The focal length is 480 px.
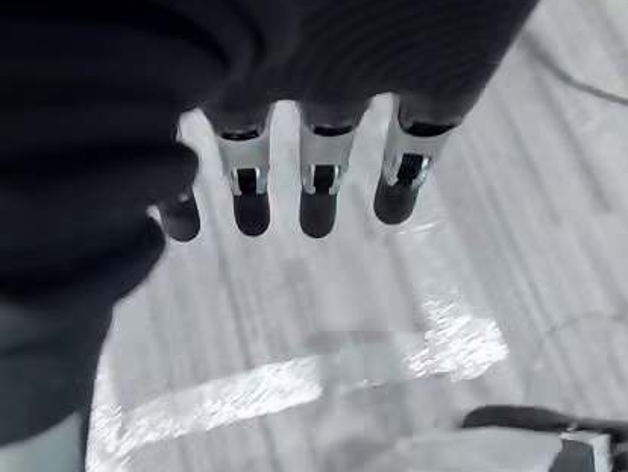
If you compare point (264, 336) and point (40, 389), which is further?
point (264, 336)

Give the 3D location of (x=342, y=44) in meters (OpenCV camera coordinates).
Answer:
(0.004, -0.032, 0.085)

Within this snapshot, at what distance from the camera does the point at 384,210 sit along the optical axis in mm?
211

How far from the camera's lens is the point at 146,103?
6.0 cm

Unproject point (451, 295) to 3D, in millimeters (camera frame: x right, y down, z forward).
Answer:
(181, 81, 670)

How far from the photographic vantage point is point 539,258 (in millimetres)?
697

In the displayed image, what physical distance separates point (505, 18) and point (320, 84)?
3.2cm

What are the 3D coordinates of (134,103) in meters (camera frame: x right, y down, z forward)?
(-0.022, -0.016, 0.058)

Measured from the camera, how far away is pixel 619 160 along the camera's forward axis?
754mm

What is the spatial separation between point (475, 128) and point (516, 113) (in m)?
0.07

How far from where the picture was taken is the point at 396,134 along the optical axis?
15.9cm

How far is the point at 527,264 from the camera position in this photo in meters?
0.69

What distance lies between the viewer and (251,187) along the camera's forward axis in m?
0.18

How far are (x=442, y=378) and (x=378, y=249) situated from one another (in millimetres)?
188

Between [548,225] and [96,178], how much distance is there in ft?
2.43

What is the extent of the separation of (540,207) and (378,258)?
0.24 meters

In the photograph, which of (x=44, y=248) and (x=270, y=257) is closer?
(x=44, y=248)

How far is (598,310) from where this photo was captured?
680 millimetres

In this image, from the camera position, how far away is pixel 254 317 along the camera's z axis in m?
0.64

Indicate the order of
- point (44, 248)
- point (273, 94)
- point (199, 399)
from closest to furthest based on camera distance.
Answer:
point (44, 248) → point (273, 94) → point (199, 399)

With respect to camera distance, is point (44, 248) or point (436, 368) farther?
point (436, 368)

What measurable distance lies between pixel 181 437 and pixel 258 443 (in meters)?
0.10

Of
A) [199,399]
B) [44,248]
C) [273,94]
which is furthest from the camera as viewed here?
[199,399]
